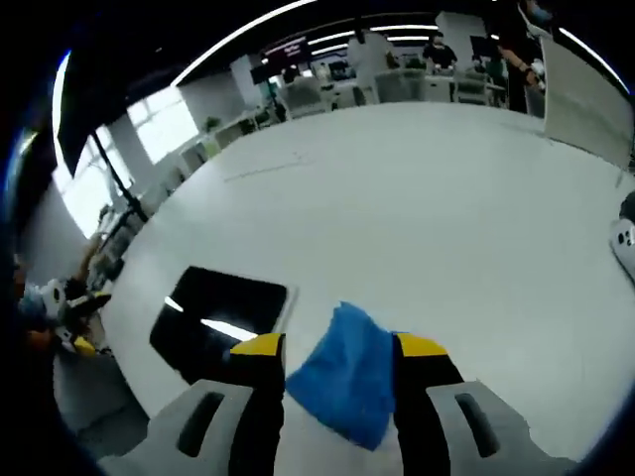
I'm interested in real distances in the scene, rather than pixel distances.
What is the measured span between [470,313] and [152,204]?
5.212m

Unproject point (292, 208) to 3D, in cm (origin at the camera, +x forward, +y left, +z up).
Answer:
(34.1, 6.1, 5.6)

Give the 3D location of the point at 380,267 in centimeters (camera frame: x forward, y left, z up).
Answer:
(21.8, -5.5, -2.6)

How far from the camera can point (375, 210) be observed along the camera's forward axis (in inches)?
11.10

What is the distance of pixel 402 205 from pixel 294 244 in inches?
6.20

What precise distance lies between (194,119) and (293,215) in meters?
5.723

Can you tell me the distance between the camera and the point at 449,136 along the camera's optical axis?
0.409 meters

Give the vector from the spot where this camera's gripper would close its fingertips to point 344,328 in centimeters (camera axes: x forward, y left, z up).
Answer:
(3.8, -0.2, -1.7)

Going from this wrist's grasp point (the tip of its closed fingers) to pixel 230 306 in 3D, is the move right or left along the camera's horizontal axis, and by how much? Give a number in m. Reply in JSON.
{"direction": "left", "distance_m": 0.130}

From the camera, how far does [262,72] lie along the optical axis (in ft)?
9.025

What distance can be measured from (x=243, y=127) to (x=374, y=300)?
4582 mm

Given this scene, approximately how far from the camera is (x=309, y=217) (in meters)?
0.311

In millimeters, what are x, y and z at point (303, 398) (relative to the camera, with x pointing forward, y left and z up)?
(138, 22, -130)

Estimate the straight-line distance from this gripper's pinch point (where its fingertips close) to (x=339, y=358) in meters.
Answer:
0.045

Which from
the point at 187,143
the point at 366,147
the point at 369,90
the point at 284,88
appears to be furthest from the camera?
the point at 187,143

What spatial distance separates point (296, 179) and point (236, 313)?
293mm

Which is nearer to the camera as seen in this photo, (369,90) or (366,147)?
(366,147)

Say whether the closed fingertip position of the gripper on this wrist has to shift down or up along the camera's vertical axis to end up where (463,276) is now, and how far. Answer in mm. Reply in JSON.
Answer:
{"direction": "up", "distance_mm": 21}

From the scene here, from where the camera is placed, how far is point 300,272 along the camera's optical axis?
0.797ft

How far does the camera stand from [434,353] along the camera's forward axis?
75 millimetres

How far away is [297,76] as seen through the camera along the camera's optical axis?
5.329 feet

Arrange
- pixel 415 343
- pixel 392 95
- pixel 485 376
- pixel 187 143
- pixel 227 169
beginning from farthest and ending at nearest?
pixel 187 143 > pixel 392 95 > pixel 227 169 > pixel 485 376 > pixel 415 343

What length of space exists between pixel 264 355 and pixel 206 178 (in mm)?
811

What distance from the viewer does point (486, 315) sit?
14.4cm

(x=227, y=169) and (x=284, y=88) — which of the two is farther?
(x=284, y=88)

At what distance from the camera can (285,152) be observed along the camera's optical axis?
22.58 inches

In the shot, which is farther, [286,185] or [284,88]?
[284,88]
